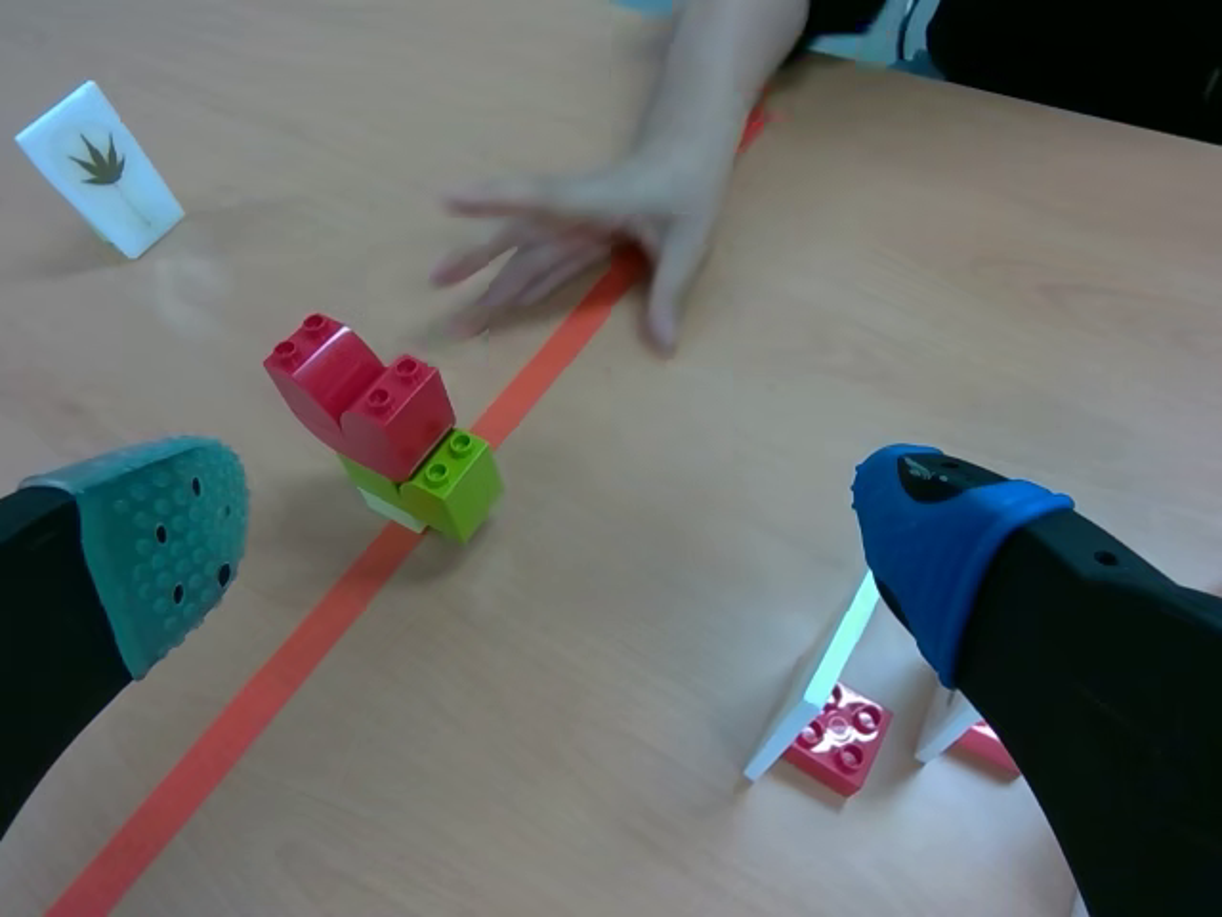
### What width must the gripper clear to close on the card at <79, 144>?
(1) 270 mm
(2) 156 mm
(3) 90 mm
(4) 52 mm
4

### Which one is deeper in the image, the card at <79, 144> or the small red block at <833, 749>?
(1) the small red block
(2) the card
2

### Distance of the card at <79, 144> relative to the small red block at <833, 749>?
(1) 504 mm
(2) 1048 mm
1

